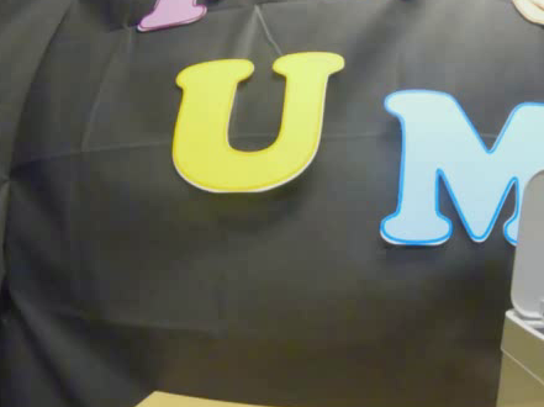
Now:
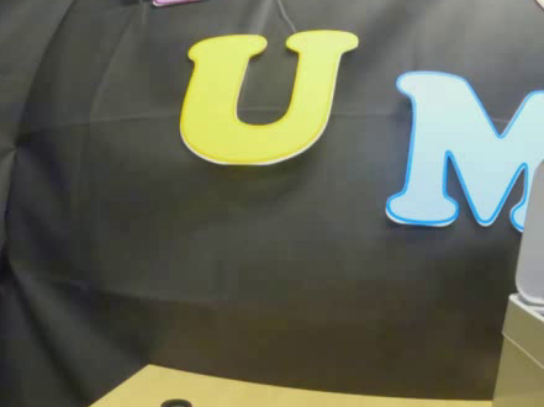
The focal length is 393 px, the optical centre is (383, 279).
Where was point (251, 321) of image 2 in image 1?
[253, 345]
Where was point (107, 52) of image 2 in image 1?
[96, 80]
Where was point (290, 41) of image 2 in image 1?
[277, 64]
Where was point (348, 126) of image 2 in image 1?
[338, 148]
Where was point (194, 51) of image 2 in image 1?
[181, 77]
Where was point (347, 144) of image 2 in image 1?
[338, 167]
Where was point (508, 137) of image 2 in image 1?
[497, 152]
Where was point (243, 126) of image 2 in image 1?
[235, 153]
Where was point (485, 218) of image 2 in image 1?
[478, 235]
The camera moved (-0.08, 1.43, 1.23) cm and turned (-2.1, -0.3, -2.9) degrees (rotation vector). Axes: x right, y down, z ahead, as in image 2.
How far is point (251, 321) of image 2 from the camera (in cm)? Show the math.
In image 1: (253, 345)
Lens distortion: too large to triangulate
Depth ≈ 74.0 cm
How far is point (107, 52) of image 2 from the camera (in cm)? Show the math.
In image 1: (96, 80)
Lens distortion: too large to triangulate
Depth ≈ 60.3 cm
